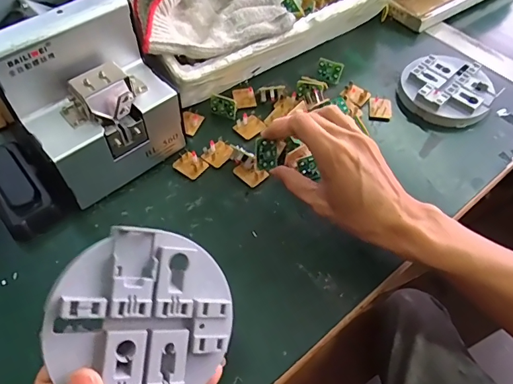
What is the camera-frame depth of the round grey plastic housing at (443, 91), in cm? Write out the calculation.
Edges: (396, 91), (503, 91)
True span parallel to the image plane ≈ 12.5 cm
Apparent span = 503 − 396 = 107 px
Focal length ≈ 420 px
Depth = focal length × true span ÷ apparent span = 420 × 12.5 ÷ 107 = 49.1 cm
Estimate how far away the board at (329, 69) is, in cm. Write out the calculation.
Edges: (317, 67), (341, 74)
True span parallel to the image plane ≈ 3.0 cm
Apparent span = √((341 − 317)² + (74 − 67)²) = 25 px
Depth = focal length × true span ÷ apparent span = 420 × 3.0 ÷ 25 = 50.4 cm
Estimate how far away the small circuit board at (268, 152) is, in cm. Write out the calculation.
Edges: (266, 138), (266, 171)
True span parallel to the image plane ≈ 3.0 cm
Apparent span = 171 − 138 = 33 px
Depth = focal length × true span ÷ apparent span = 420 × 3.0 ÷ 33 = 38.2 cm
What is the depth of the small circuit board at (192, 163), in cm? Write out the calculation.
Edges: (180, 155), (201, 174)
True span parallel to the image plane ≈ 2.9 cm
Apparent span = √((201 − 180)² + (174 − 155)²) = 28 px
Depth = focal length × true span ÷ apparent span = 420 × 2.9 ÷ 28 = 43.5 cm
